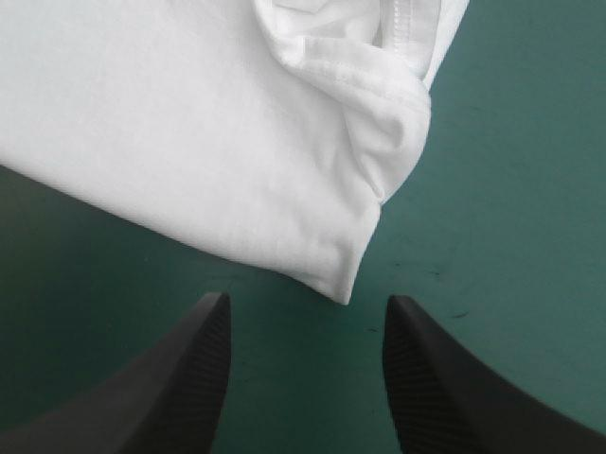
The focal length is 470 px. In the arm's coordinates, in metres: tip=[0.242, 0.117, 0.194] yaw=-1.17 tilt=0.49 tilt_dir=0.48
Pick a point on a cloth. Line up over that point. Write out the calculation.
Cloth: at (249, 130)
Going straight down, the gripper lands at: (311, 297)
Gap right in the picture ≈ -0.033 m
Gap up in the picture ≈ 0.084 m
Picture right, in the arm's axes = (cos(yaw), sin(yaw)) = (cos(-1.17), sin(-1.17)) = (0.390, -0.921)
Picture up, in the arm's axes = (-sin(yaw), cos(yaw)) = (0.921, 0.390)
Move = gap right · picture right + gap up · picture up = -0.033 · (0.390, -0.921) + 0.084 · (0.921, 0.390) = (0.064, 0.063) m
Target = tip + move = (0.242, 0.117) + (0.064, 0.063) = (0.306, 0.180) m
Distance to move = √(0.064² + 0.063²) = 0.090 m
Lined up before moving (within 0.02 m)? 0.090 ≥ 0.02, so no
